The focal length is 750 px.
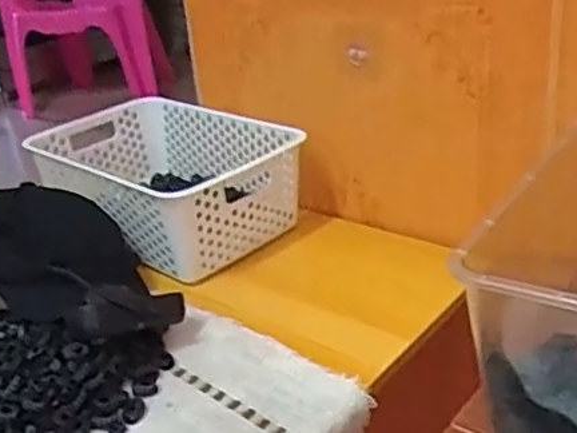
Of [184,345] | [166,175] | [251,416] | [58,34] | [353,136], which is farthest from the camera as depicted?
[58,34]

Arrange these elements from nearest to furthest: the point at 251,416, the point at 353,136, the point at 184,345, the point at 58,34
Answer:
1. the point at 251,416
2. the point at 184,345
3. the point at 353,136
4. the point at 58,34

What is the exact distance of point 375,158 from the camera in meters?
0.83

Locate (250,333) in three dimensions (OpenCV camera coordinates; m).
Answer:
(-0.035, 0.108, 0.687)

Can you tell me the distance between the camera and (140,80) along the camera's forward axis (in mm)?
2682

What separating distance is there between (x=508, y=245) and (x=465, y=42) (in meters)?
0.20

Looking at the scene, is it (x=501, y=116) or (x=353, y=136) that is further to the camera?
(x=353, y=136)

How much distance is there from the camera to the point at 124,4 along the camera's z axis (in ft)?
8.36

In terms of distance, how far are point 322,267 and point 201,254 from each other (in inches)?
4.91

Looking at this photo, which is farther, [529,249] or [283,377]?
[529,249]

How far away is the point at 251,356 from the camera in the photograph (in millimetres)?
656

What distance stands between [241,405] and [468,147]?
338 mm

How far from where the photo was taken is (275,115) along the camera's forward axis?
866 millimetres

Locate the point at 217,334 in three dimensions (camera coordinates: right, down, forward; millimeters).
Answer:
(-67, 110, 693)

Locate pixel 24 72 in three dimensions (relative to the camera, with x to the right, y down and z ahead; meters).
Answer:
(-0.929, -0.506, 2.616)

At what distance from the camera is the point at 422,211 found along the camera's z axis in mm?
799

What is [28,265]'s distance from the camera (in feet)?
2.45

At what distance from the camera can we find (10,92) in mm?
2722

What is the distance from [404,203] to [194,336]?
277 mm

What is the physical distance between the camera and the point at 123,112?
3.146 feet

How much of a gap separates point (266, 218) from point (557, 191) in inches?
11.87

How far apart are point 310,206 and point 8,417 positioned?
1.414 feet

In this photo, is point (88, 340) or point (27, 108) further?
point (27, 108)
